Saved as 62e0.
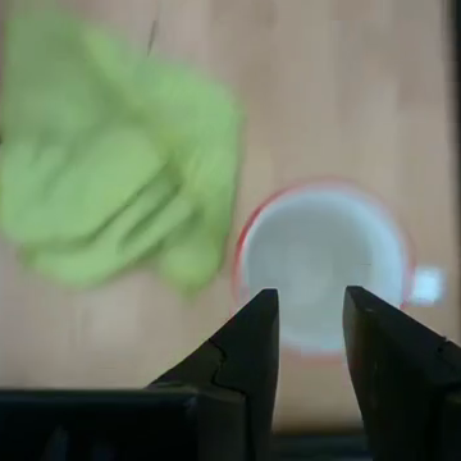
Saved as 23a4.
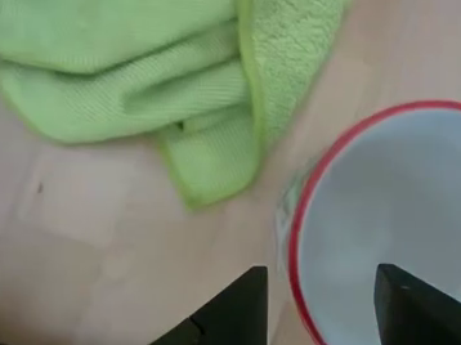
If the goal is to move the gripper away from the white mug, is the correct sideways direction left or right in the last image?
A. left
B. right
A. left
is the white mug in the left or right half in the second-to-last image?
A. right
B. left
A. right
